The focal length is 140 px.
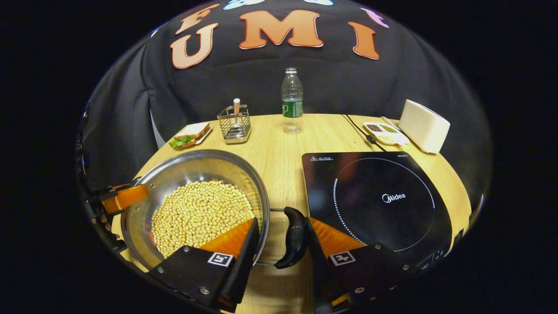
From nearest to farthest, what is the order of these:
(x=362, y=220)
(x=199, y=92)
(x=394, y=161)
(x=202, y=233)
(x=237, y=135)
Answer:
(x=362, y=220) < (x=202, y=233) < (x=394, y=161) < (x=237, y=135) < (x=199, y=92)

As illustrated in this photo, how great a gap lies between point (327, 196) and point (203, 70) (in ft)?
2.486

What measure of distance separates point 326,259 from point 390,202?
0.508 ft

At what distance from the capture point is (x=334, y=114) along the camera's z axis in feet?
1.926

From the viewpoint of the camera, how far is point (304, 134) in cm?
44.0

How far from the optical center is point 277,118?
57.4 centimetres

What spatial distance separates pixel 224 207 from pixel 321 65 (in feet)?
2.268

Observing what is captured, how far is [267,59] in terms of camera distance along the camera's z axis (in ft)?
1.510

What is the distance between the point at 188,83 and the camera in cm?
49.3

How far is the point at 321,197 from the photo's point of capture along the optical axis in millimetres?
182

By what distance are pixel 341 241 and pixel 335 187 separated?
0.115m

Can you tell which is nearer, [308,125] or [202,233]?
[202,233]

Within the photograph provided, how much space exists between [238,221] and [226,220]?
22mm

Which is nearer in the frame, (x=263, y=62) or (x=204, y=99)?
(x=263, y=62)

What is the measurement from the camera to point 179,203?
0.681ft

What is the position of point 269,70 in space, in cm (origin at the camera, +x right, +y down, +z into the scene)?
(-4.8, -45.3, 50.1)

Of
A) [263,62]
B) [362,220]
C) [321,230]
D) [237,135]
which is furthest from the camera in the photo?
[263,62]

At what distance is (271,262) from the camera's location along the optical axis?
0.459ft

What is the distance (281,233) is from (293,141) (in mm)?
293

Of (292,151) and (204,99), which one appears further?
(204,99)

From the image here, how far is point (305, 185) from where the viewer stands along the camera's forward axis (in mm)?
208

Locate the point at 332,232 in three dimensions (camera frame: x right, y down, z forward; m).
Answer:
(0.046, 0.073, 0.102)

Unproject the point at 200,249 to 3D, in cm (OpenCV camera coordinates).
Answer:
(-5.6, 7.1, 6.7)
